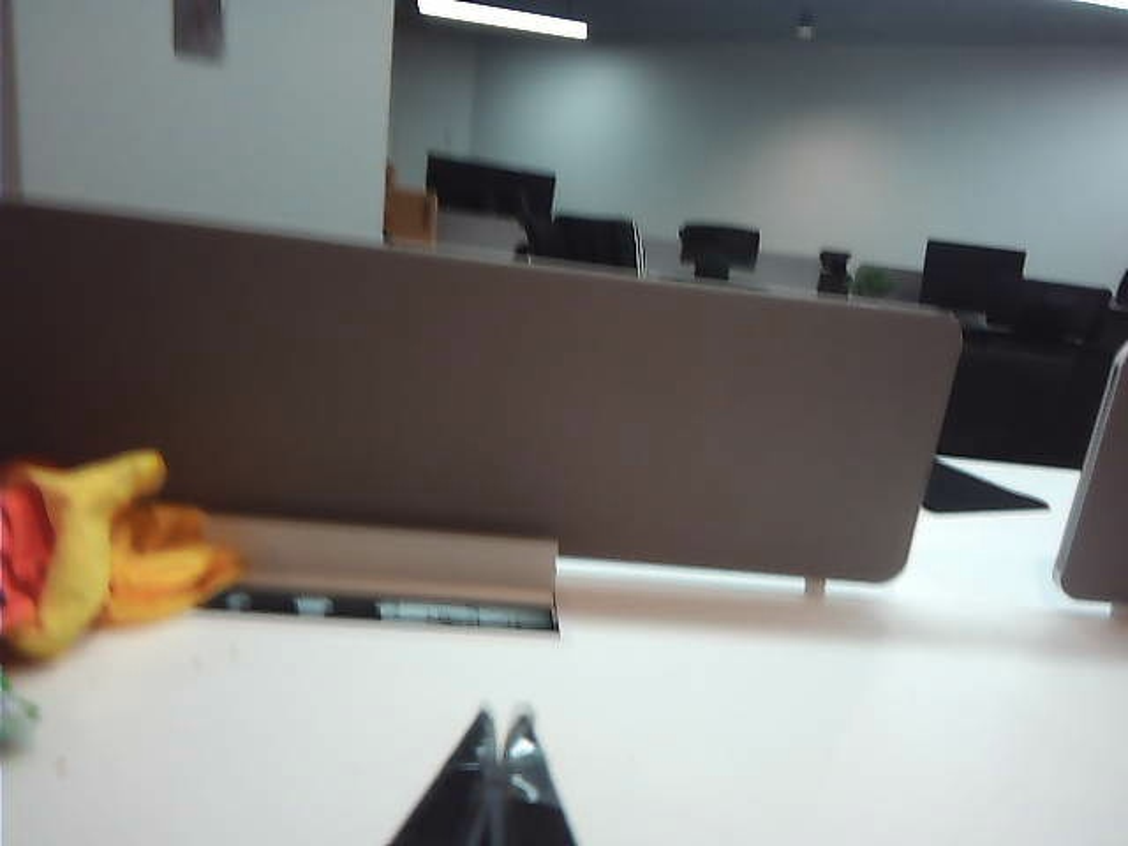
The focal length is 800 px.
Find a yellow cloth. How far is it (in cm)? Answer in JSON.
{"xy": [106, 549], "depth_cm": 71.3}
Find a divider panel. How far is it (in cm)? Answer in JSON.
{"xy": [478, 415], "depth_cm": 84.7}
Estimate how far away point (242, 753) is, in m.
0.580
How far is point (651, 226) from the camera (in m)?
4.601
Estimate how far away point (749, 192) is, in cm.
443.7
